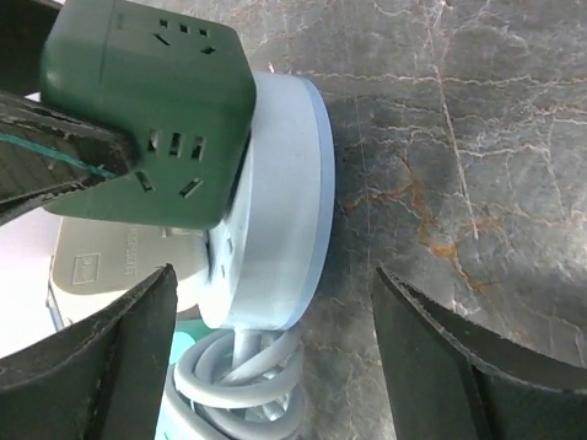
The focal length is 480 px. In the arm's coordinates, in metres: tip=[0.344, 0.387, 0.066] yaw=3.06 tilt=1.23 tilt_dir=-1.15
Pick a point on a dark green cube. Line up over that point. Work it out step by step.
Dark green cube: at (165, 76)
Where the gripper would land: (275, 279)
Gap right in the image ≈ 0.007 m, ignoring height (the point only appears left of the landing spot because of the viewpoint)
Gap up in the image ≈ 0.054 m
Image right, in the arm's axes = (cos(yaw), sin(yaw)) = (cos(3.06), sin(3.06)) = (-0.997, 0.082)
Image up, in the arm's axes = (-sin(yaw), cos(yaw)) = (-0.082, -0.997)
Move = gap right × image right + gap up × image up = 0.007 × (-0.997, 0.082) + 0.054 × (-0.082, -0.997) = (-0.011, -0.053) m
Goal = tip + move = (0.344, 0.387) + (-0.011, -0.053) = (0.333, 0.334) m
Distance to move = √((-0.011)² + (-0.053)²) = 0.054 m
Lined up already (within 0.02 m)? 0.054 ≥ 0.02, so no
